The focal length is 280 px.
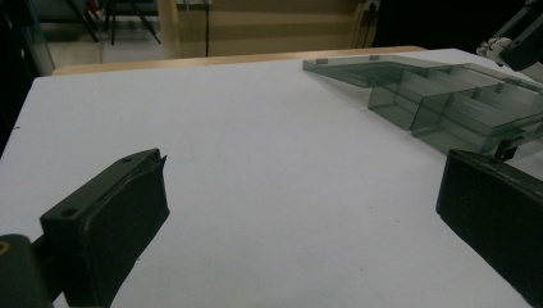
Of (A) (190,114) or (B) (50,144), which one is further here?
(A) (190,114)

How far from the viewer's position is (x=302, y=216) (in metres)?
0.186

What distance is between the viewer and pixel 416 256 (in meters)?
0.167

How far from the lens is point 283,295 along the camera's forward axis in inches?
5.52

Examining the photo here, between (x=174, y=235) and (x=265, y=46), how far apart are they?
1554 millimetres

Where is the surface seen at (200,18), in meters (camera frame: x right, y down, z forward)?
(-0.360, -0.685, 1.399)

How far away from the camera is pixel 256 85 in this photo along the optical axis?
36.4 centimetres

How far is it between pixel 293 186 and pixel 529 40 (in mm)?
211

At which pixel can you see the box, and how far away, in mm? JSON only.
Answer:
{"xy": [448, 102], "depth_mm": 286}

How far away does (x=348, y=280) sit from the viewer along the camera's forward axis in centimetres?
15.0

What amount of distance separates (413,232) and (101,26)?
10.666 ft

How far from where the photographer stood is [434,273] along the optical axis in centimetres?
15.8

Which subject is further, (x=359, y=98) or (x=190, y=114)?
(x=359, y=98)

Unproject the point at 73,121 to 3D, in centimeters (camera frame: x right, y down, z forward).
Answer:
(-18.7, -3.1, 26.1)

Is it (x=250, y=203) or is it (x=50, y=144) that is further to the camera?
(x=50, y=144)

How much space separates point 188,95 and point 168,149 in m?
0.110

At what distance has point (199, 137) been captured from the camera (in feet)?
0.829

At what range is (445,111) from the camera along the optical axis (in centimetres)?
26.3
